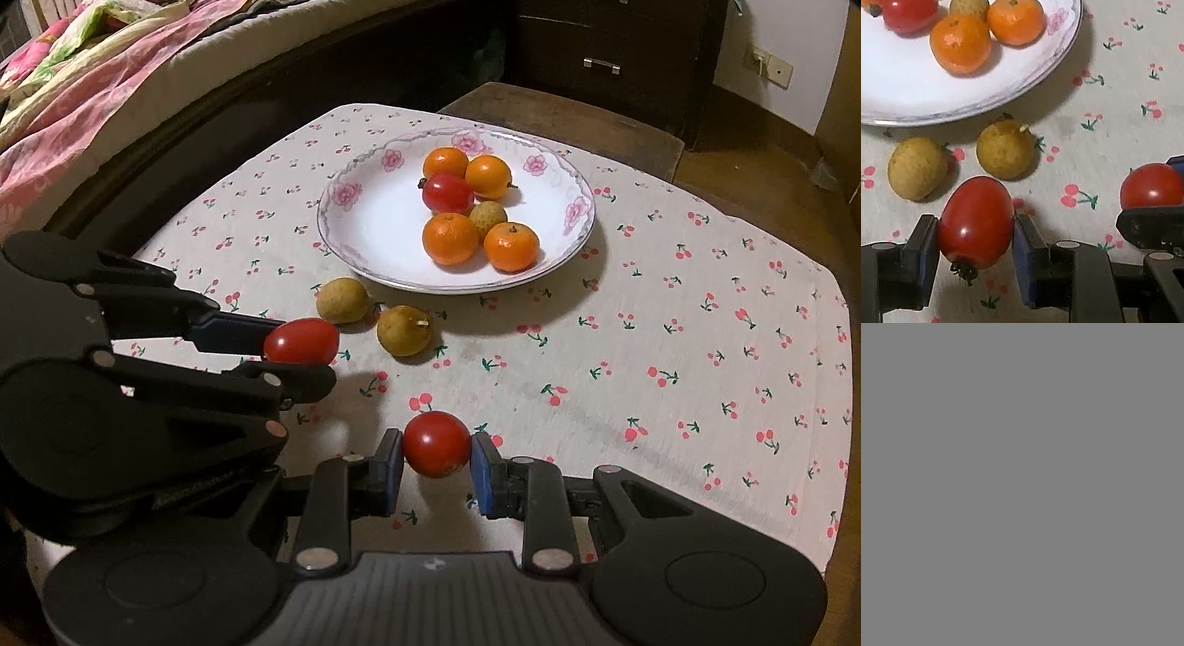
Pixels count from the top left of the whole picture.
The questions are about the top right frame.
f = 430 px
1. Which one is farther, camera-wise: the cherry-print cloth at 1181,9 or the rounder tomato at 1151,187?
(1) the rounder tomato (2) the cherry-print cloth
2
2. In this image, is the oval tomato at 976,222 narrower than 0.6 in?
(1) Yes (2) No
2
